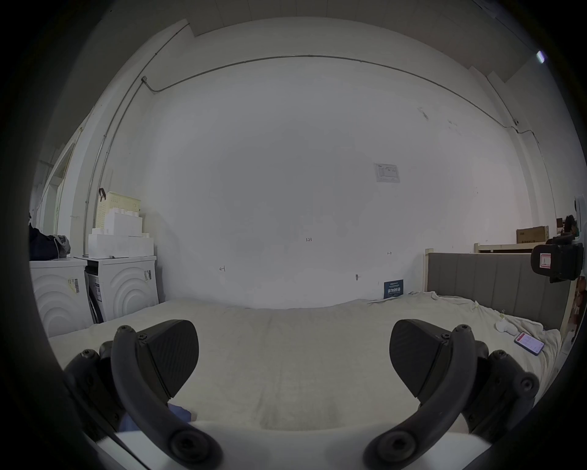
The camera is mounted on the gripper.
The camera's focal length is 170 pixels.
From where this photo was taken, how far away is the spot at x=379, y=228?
118.4 cm
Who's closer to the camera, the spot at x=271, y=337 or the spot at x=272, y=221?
the spot at x=271, y=337
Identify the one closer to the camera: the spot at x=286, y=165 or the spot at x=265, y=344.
the spot at x=265, y=344
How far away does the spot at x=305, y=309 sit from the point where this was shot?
104.8 cm
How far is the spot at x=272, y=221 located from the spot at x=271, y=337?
76.4 cm
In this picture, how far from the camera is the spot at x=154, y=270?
108.2 cm
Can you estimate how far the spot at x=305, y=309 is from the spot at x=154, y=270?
121.2 cm
